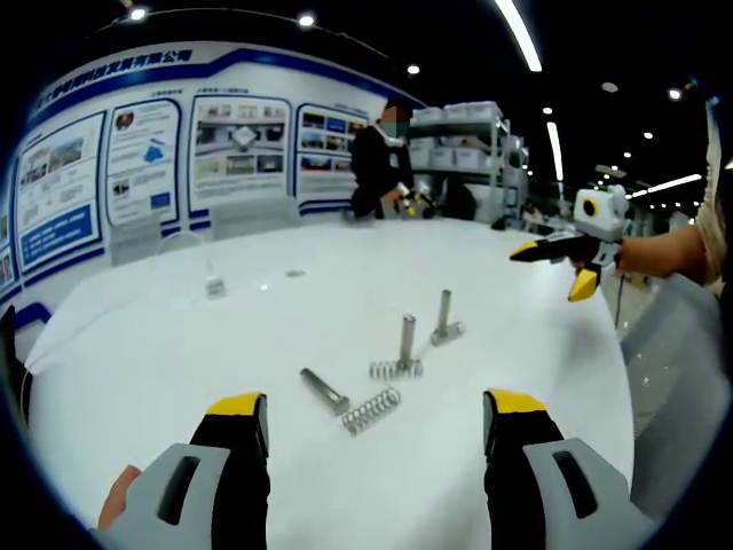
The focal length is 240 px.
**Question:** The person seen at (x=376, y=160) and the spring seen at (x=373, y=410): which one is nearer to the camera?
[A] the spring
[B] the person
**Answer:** A

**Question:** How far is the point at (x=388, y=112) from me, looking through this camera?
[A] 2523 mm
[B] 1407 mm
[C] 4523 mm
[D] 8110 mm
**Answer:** B

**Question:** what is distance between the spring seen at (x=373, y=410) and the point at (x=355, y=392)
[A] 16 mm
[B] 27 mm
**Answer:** B

